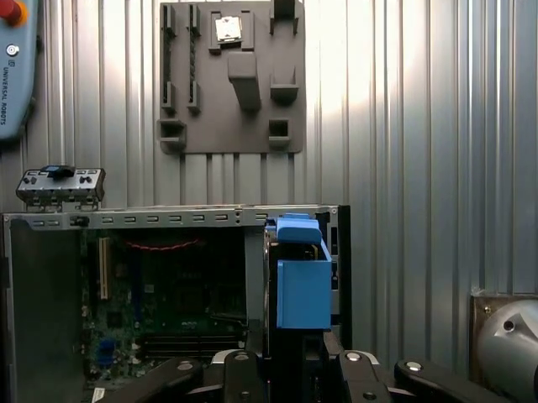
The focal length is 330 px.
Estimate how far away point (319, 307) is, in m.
0.117
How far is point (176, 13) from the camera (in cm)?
47.0
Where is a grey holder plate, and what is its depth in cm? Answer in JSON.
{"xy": [203, 119], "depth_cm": 47.5}
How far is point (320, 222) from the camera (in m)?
0.314
